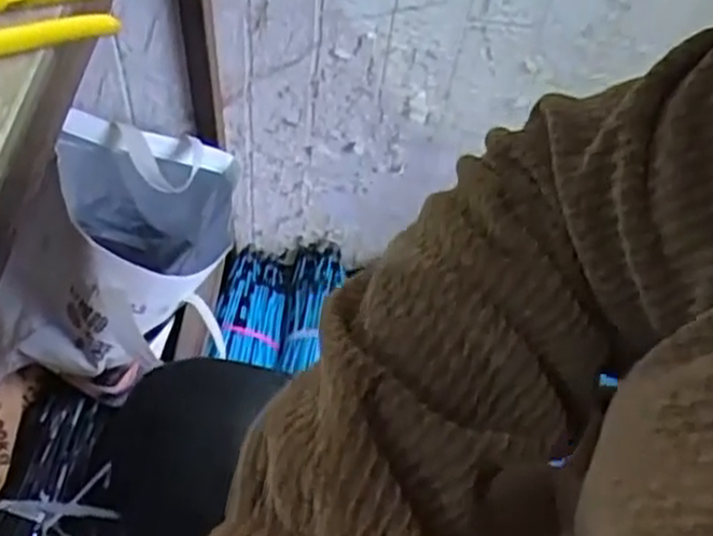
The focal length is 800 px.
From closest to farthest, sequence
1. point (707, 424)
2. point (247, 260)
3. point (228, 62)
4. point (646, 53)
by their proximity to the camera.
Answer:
point (707, 424) < point (646, 53) < point (228, 62) < point (247, 260)

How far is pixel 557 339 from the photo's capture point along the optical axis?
11.20 inches

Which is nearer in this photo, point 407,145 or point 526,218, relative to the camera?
point 526,218

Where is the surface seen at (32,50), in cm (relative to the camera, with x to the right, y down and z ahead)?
(-16.4, -11.0, 38.8)

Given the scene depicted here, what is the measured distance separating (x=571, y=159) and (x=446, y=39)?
1.984ft

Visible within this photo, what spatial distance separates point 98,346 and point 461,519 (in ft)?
2.189

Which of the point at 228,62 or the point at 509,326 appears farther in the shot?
the point at 228,62

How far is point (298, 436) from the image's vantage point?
0.249 metres

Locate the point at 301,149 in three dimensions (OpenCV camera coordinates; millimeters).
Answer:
(-76, -161, 1071)

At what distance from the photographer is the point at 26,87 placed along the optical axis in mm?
386

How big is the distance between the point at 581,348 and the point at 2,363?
0.767 metres

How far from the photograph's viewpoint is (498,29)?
829 millimetres

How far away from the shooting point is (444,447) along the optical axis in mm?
254

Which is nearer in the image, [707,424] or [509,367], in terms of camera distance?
[707,424]

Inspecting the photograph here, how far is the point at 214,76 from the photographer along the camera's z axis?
3.256 ft

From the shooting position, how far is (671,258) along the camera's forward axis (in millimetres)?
259

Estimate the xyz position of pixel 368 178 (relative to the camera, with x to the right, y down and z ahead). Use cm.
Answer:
(1.6, -12.3, 109.1)

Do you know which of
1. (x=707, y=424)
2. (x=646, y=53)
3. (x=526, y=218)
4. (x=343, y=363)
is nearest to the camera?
(x=707, y=424)

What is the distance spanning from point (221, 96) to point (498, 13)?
0.384m

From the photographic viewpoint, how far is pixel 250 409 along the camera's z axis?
1.860 ft

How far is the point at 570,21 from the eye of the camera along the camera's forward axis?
2.580ft

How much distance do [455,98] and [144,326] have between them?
16.98 inches

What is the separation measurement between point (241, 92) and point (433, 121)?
0.811ft
